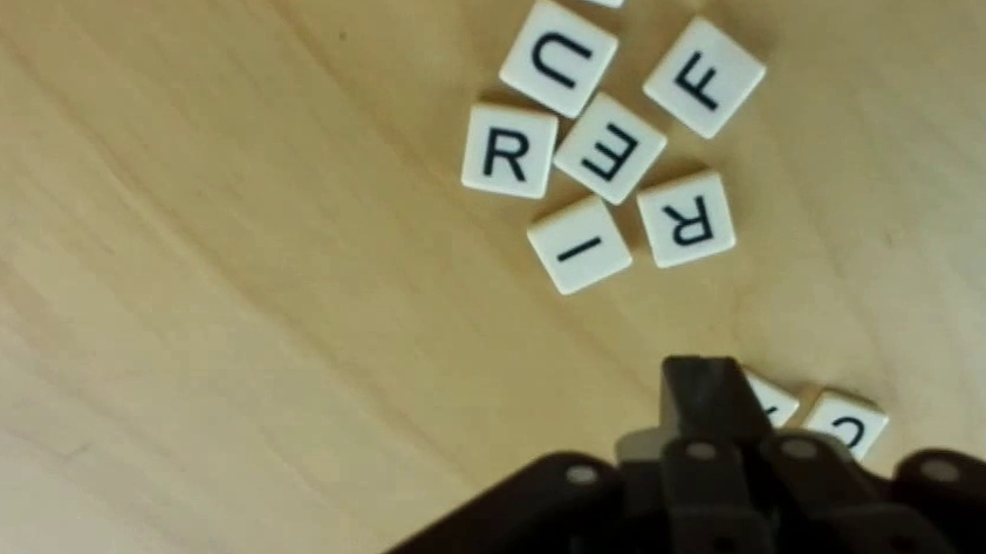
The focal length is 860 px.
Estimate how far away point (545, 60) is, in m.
0.175
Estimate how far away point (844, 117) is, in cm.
18.6
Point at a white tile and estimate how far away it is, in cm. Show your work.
Location: (710, 73)
Edges: (674, 117), (733, 41)
Span in the image = sqrt((733 - 674)^2 + (117 - 41)^2) = 96 px
Actual span ≈ 1.9 cm
Depth = focal length * actual span / span in the image = 860 * 1.9 / 96 = 17.0 cm
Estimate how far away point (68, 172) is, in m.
0.190
